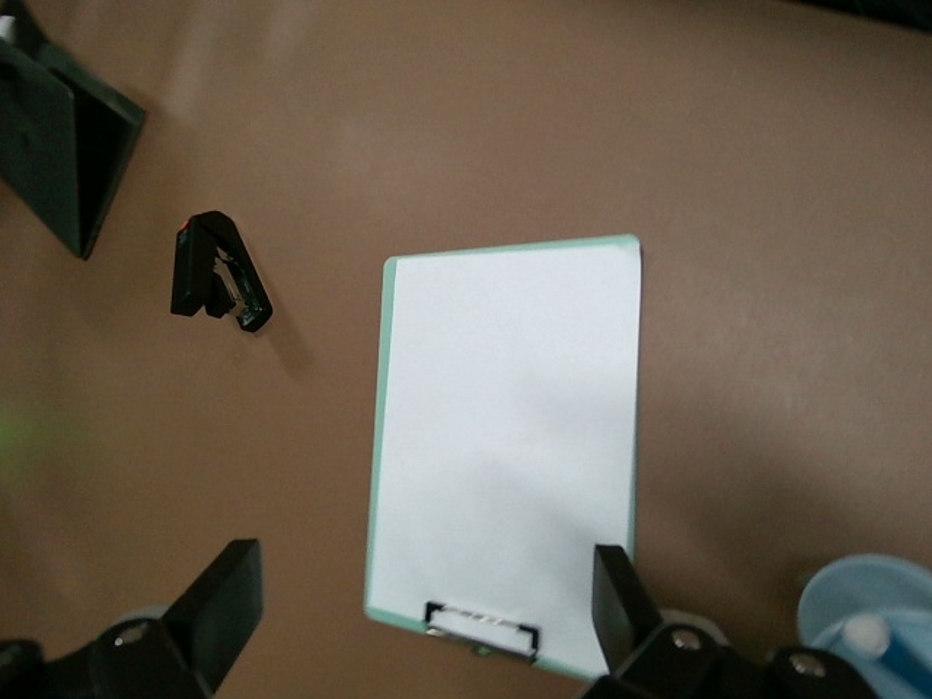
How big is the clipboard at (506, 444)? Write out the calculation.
Physical size ≈ 30.1 cm
Opposite edges: (495, 649), (517, 246)
Size in pixels = √((517 − 495)² + (649 − 246)²) = 404 px
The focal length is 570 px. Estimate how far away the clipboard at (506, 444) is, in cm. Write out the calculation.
Distance from the camera = focal length × physical size ÷ size in pixels = 570 × 30.1 ÷ 404 = 42.5 cm
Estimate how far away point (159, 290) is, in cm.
65.8
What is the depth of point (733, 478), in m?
0.35
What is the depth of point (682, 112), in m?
0.39
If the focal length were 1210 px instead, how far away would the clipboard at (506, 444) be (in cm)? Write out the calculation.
Distance from the camera = focal length × physical size ÷ size in pixels = 1210 × 30.1 ÷ 404 = 90.2 cm
